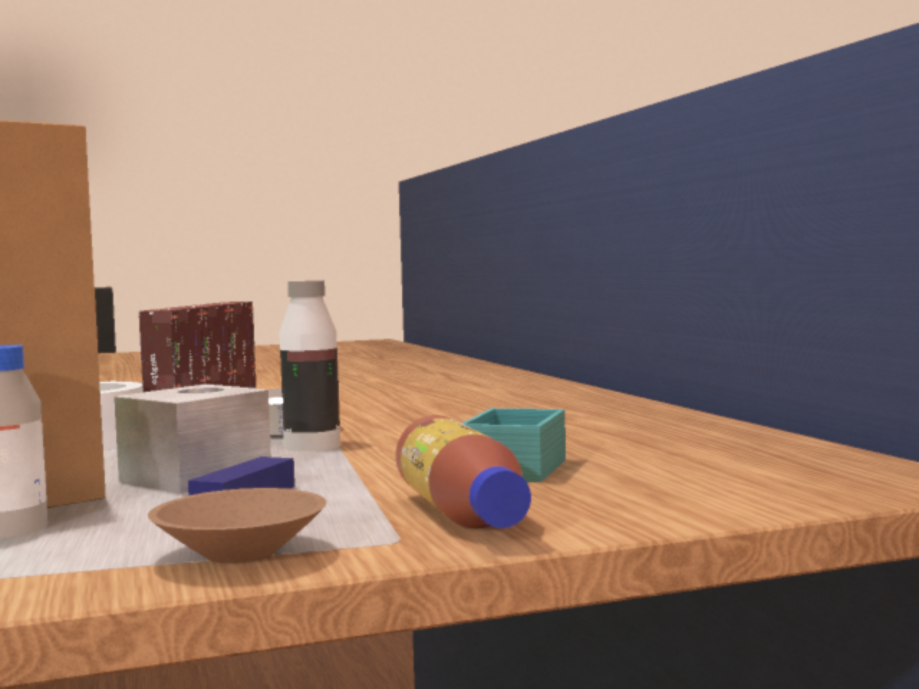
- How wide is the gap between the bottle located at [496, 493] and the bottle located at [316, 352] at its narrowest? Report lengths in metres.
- 0.186 m
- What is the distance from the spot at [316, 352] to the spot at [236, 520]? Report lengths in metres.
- 0.280 m
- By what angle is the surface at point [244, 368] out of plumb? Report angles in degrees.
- 0°
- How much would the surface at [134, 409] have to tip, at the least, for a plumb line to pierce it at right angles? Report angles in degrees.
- 90°
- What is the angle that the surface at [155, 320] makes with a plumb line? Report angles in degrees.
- 0°
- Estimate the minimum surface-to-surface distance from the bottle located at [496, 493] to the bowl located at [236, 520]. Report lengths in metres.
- 0.061 m
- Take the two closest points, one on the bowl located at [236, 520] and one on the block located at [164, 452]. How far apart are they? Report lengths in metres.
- 0.121 m
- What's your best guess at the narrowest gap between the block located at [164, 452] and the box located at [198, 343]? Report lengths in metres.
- 0.161 m
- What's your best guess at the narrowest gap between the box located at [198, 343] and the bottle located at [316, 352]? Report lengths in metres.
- 0.137 m
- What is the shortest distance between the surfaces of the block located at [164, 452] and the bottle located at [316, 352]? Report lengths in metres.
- 0.069 m
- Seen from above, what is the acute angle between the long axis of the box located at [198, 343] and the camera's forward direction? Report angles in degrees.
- 11°
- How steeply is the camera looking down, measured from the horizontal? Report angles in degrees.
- 5°
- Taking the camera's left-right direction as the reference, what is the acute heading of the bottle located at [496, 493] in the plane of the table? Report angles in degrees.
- 73°
